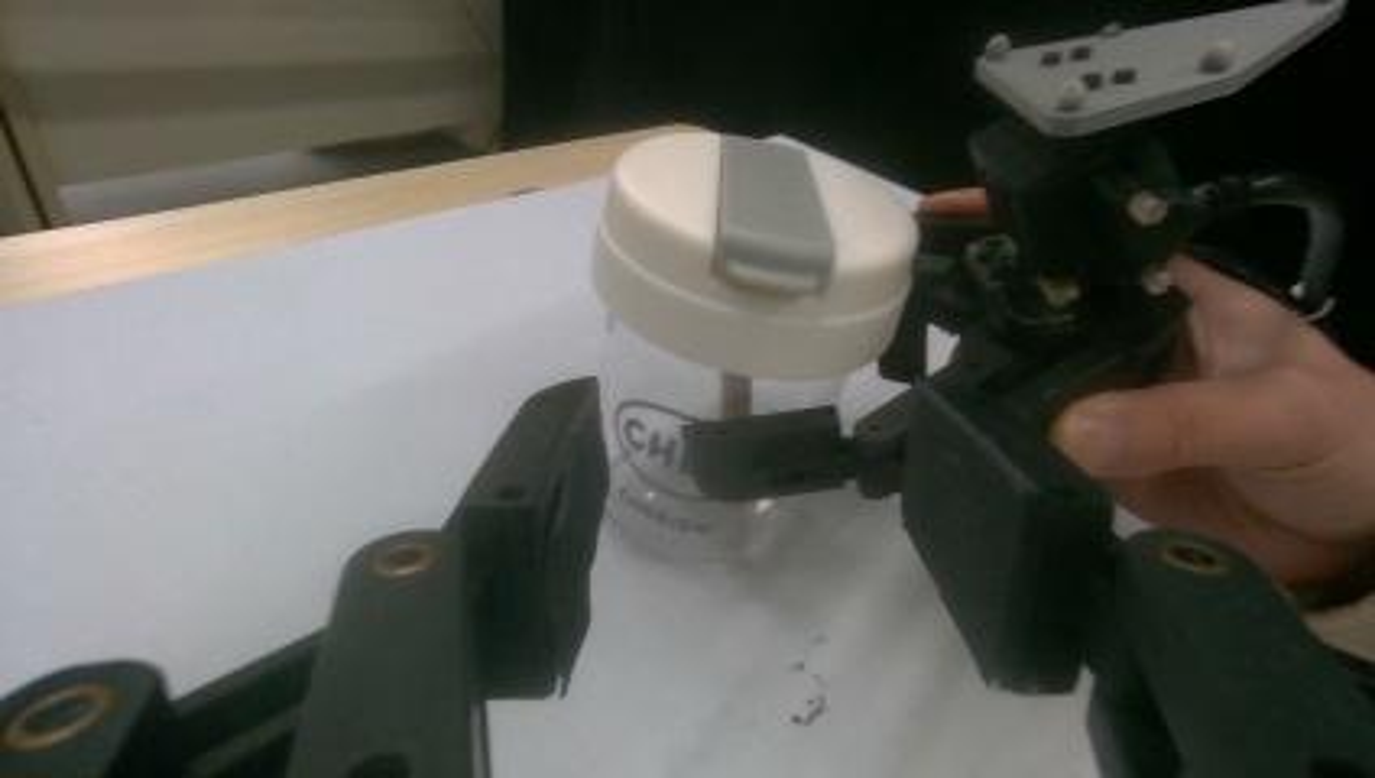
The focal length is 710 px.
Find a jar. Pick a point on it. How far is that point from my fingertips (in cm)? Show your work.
Where the fingertips would meet: pixel (747, 436), depth ≈ 11.4 cm
Jar: pixel (757, 238), depth ≈ 14.9 cm
Ahead = object depth - fingertip depth = 14.9 - 11.4 = 3.5 cm
Right of the fingertips ≈ 0.5 cm
Down from the fingertips ≈ -4.0 cm
Distance = √(ahead² + right² + down²) = √(3.5² + 0.5² + (-4.0)²) = 5.3 cm
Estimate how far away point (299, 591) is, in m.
0.19
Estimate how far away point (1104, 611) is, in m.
0.07
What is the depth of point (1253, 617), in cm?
6.0
